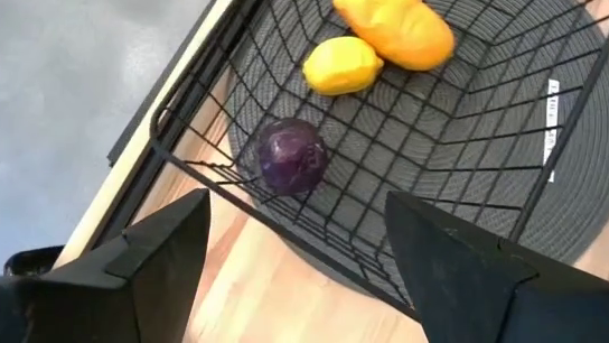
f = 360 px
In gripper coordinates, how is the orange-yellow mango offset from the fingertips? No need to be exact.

right 95 millimetres, then up 48 millimetres, then forward 233 millimetres

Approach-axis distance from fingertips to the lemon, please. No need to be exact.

approx. 221 millimetres

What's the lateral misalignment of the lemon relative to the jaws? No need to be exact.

right 50 millimetres

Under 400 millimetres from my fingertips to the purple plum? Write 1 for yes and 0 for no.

1

